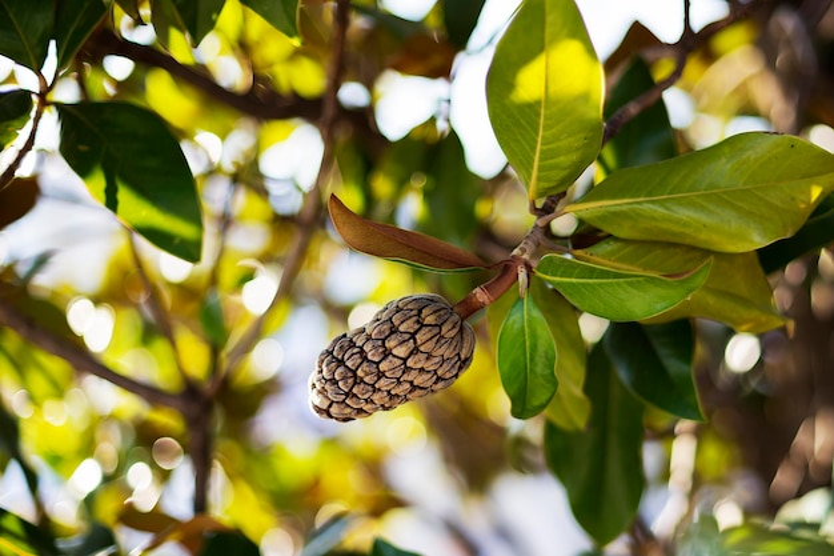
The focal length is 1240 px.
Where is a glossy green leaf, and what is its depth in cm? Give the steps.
Pixel: (710, 294)
Edges: (577, 251), (782, 318)
Size in the image = √((782 − 577)² + (318 − 251)²) = 216 px
Real size ≈ 12.3 cm
Depth = focal length × real size ÷ size in the image = 1240 × 12.3 ÷ 216 = 70.6 cm
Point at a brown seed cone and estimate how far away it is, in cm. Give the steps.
Pixel: (392, 359)
Edges: (311, 400), (465, 322)
Size in the image = √((465 − 311)² + (400 − 322)²) = 173 px
Real size ≈ 9.2 cm
Depth = focal length × real size ÷ size in the image = 1240 × 9.2 ÷ 173 = 65.9 cm
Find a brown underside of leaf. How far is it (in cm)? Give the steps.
Pixel: (399, 242)
Edges: (331, 218), (485, 267)
Size in the image = √((485 − 331)² + (267 − 218)²) = 162 px
Real size ≈ 8.4 cm
Depth = focal length × real size ÷ size in the image = 1240 × 8.4 ÷ 162 = 64.3 cm
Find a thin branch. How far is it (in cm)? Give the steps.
Pixel: (157, 310)
Edges: (127, 231), (188, 384)
Size in the image = √((188 − 127)² + (384 − 231)²) = 165 px
Real size ≈ 12.9 cm
Depth = focal length × real size ÷ size in the image = 1240 × 12.9 ÷ 165 = 96.9 cm
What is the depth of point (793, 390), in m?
1.188
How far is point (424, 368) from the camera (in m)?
0.653
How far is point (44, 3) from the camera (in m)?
0.713
